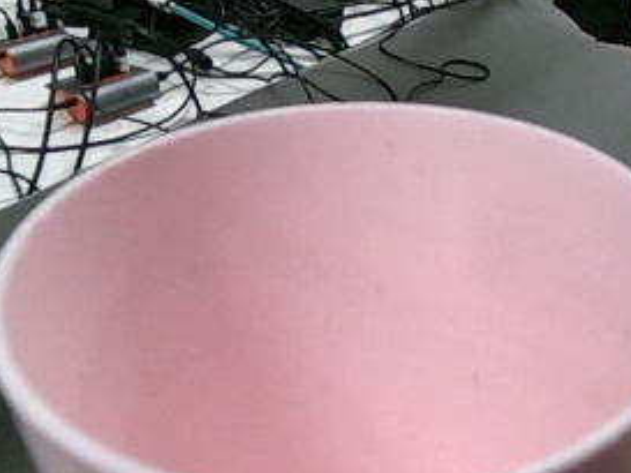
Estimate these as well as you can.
(1) Which of the two, the spot at x=139, y=88 or the spot at x=391, y=176, is further from the camera? Answer in a sentence.
Solution: As for the spot at x=139, y=88 and the spot at x=391, y=176, the farther away is the spot at x=139, y=88.
(2) How much farther into the scene does the spot at x=345, y=423 lie than the spot at x=283, y=218 (m)? Answer in a sentence.
Solution: The range offset of the spot at x=345, y=423 beyond the spot at x=283, y=218 is 0.022 m.
(3) Which is closest to the camera between the spot at x=17, y=404 and the spot at x=227, y=70? Answer in a sentence.
Solution: Comparing the spot at x=17, y=404 with the spot at x=227, y=70, the nearer to the camera is the spot at x=17, y=404.
